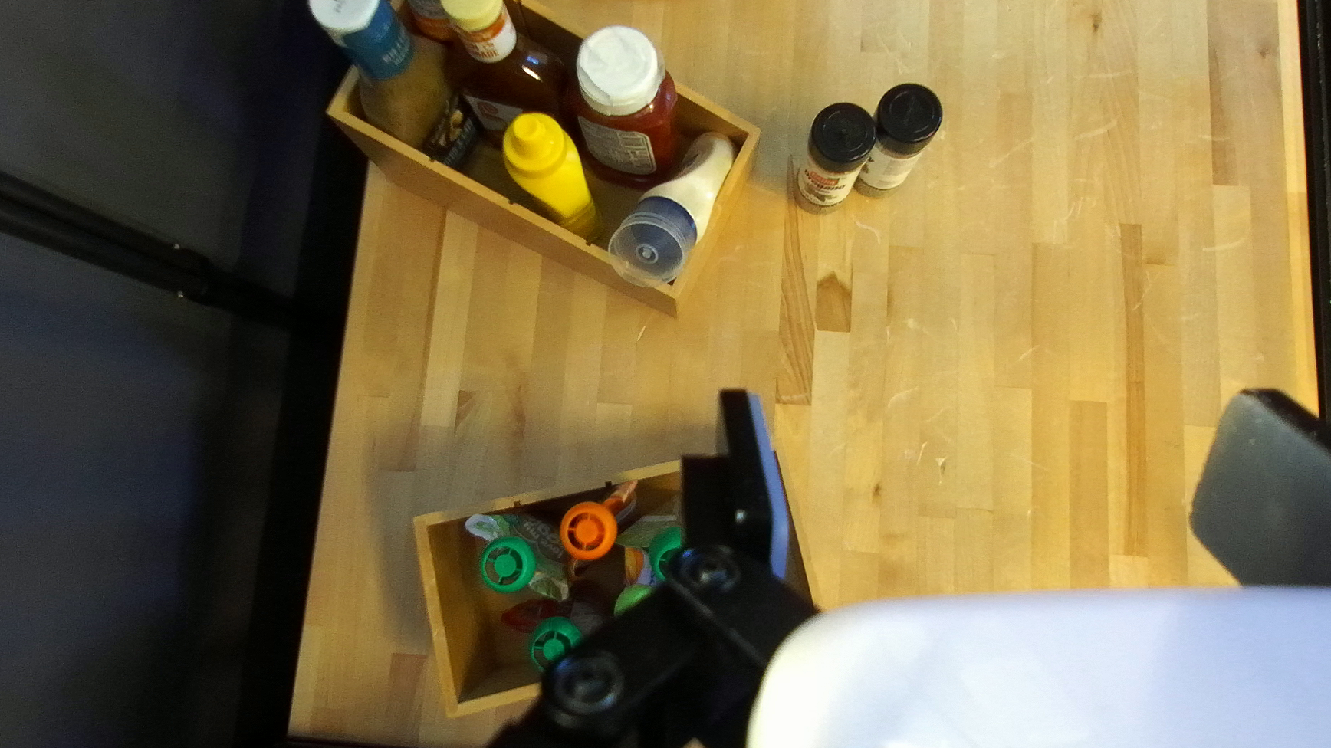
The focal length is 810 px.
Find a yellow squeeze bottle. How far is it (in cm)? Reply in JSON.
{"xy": [543, 164], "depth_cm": 52.3}
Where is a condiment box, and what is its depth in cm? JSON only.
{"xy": [478, 193], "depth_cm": 57.2}
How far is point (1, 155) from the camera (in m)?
0.535
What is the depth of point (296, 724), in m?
0.615
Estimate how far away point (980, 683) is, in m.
0.072
